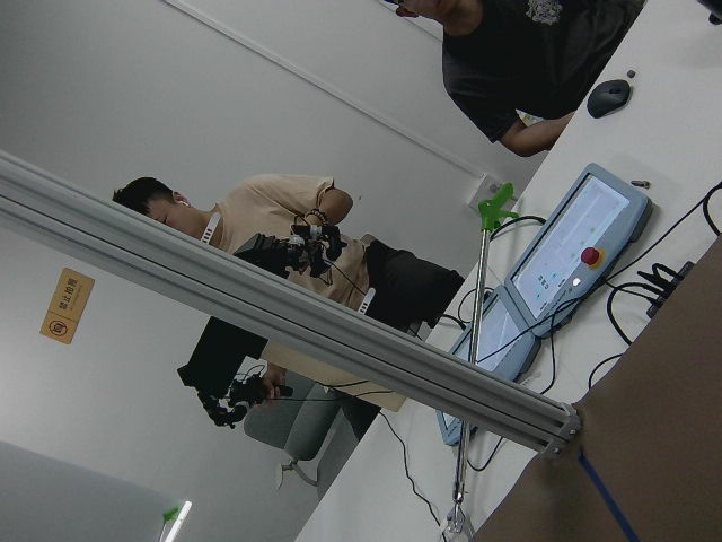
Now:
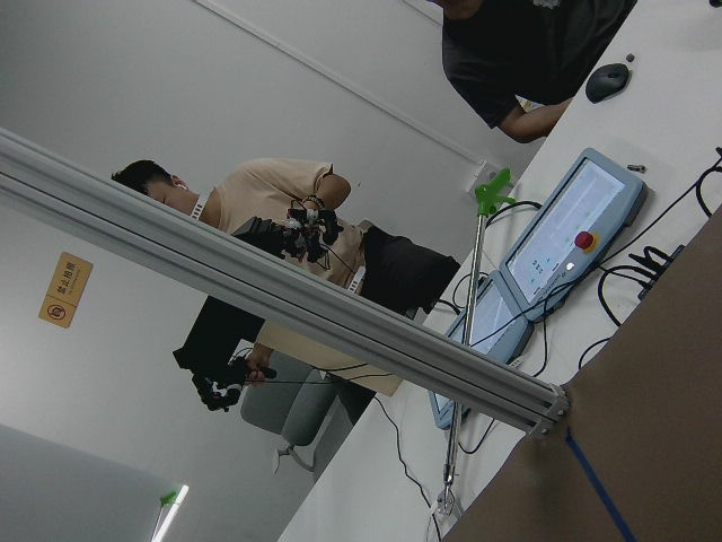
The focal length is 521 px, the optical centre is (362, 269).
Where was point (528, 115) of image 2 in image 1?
[529, 129]
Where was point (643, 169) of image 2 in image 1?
[648, 185]
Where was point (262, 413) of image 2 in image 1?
[265, 429]
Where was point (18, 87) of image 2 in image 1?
[21, 105]
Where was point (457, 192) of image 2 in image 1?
[458, 205]
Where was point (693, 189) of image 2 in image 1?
[699, 206]
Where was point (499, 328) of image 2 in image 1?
[505, 343]
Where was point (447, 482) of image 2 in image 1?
[456, 500]
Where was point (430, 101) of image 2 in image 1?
[430, 115]
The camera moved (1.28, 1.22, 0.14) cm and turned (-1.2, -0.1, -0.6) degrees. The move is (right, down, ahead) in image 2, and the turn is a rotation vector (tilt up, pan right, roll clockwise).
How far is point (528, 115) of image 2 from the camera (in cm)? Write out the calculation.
Match in image 1: (529, 129)
Lens distortion: small
With the camera's turn undone = (529, 129) rotated by (1.2, 0.1, 0.6) degrees = (533, 119)
Parallax in x = 533 - 528 = 5 px, too small to triangulate
Estimated depth: about 149.1 cm
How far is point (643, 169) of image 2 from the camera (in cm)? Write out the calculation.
Match in image 1: (648, 185)
Lens distortion: small
With the camera's turn undone = (648, 185) rotated by (1.2, 0.1, 0.6) degrees = (651, 177)
Parallax in x = 651 - 643 = 8 px, too small to triangulate
Estimated depth: about 87.1 cm
